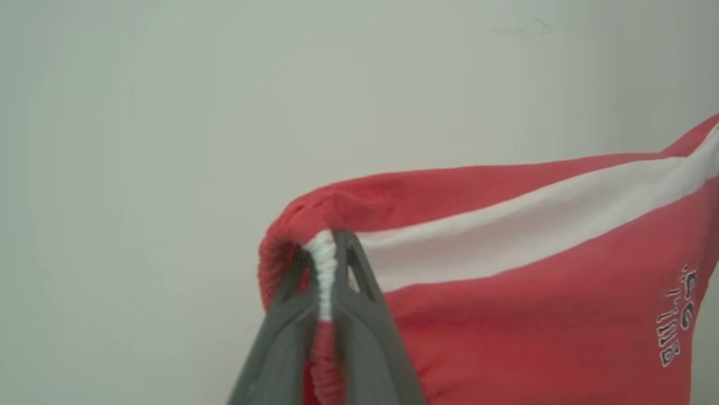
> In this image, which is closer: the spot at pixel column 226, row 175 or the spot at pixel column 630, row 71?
The spot at pixel column 226, row 175.
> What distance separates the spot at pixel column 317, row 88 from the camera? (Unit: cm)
34.3 centimeters.
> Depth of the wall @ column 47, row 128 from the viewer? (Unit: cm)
22.7 centimeters.
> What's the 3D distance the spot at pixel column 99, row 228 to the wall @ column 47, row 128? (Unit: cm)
7.0 centimeters.
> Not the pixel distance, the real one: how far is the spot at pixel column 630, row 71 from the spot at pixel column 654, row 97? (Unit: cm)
6.8 centimeters.
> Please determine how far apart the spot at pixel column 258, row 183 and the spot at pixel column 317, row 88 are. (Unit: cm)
10.2 centimeters.
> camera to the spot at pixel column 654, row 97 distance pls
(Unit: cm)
65.5 centimeters.
